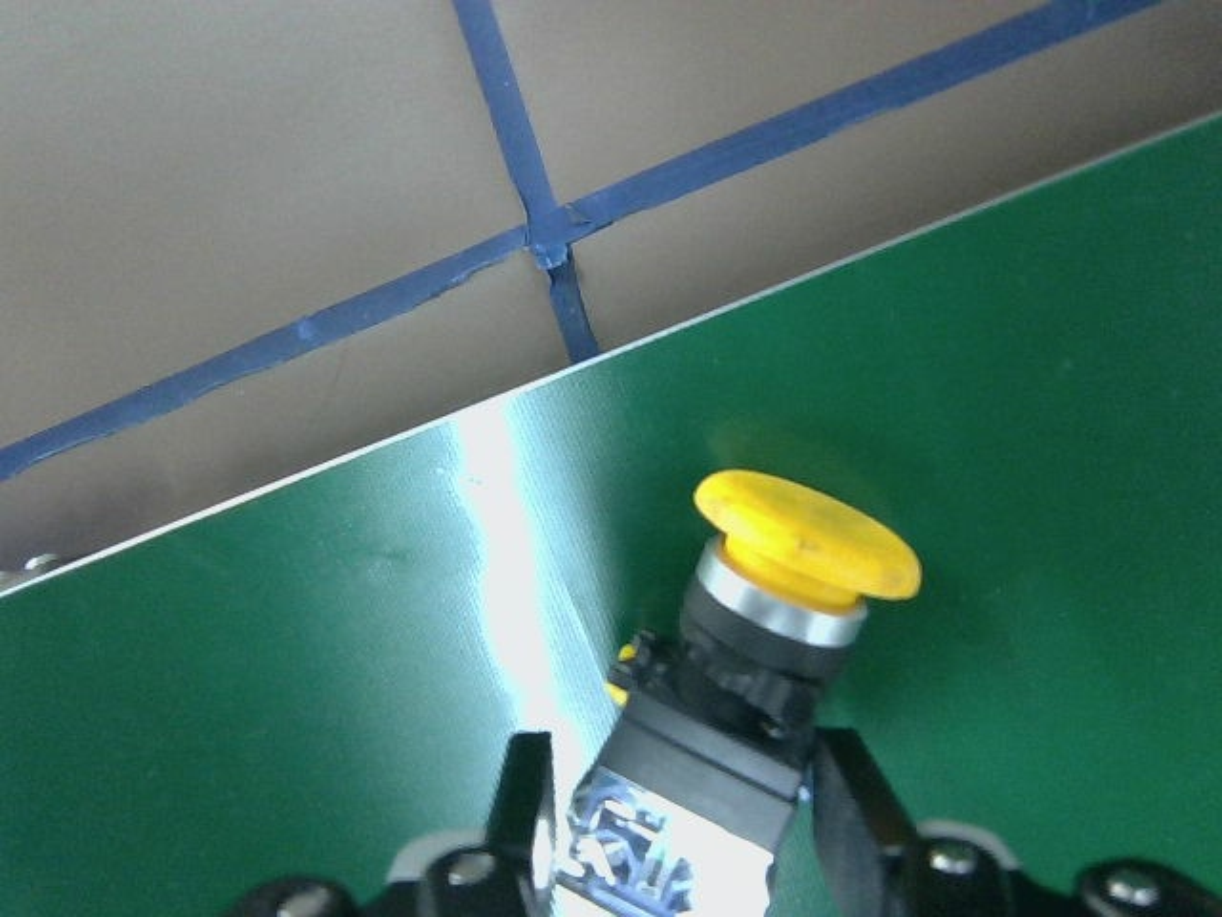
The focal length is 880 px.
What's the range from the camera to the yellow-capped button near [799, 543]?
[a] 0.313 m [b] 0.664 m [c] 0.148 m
[c]
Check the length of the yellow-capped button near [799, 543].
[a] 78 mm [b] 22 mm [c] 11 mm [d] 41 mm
[d]
